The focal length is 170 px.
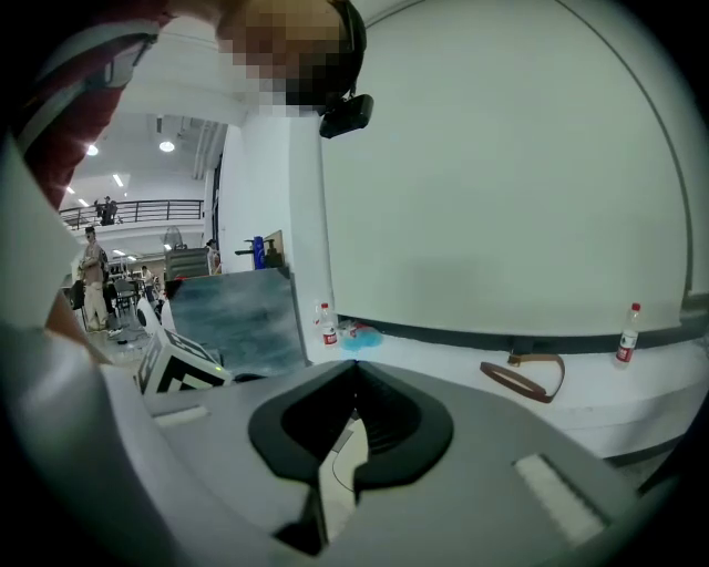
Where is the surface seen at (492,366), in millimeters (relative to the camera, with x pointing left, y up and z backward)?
(-439, -287, -420)

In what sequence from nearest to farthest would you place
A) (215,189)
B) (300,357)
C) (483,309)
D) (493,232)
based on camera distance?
(493,232), (483,309), (300,357), (215,189)

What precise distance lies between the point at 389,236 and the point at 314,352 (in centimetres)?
63.3

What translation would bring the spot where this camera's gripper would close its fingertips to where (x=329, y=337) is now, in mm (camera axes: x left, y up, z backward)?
(115, -214, -616)

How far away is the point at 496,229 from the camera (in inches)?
16.56

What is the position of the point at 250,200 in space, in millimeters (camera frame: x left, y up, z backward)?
(790, 571, -1069)

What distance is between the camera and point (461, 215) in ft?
1.582

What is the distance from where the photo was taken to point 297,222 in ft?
2.467

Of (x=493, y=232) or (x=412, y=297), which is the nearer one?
(x=493, y=232)

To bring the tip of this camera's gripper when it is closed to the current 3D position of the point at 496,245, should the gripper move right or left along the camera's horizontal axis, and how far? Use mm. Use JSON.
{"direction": "right", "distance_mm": 441}

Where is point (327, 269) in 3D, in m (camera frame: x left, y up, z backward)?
(0.159, 0.042, -0.892)

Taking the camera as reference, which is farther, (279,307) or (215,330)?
(279,307)

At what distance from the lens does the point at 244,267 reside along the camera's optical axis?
1321 millimetres

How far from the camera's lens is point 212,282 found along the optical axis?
48.0 cm

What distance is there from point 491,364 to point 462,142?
751 millimetres

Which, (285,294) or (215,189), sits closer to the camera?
(285,294)

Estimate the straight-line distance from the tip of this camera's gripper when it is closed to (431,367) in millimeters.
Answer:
565

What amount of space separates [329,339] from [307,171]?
850mm

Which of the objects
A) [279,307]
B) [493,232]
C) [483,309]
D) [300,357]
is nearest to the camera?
[493,232]

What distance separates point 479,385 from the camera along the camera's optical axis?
382 millimetres

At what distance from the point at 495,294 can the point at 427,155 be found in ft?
1.756

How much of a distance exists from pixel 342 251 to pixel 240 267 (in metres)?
1.179

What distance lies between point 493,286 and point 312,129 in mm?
1188

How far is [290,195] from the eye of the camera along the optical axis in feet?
2.364

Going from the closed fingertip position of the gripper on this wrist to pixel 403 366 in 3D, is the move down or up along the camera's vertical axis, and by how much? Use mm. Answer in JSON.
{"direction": "down", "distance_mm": 271}

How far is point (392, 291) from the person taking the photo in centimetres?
68.8

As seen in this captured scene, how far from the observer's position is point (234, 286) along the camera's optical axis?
54.7cm
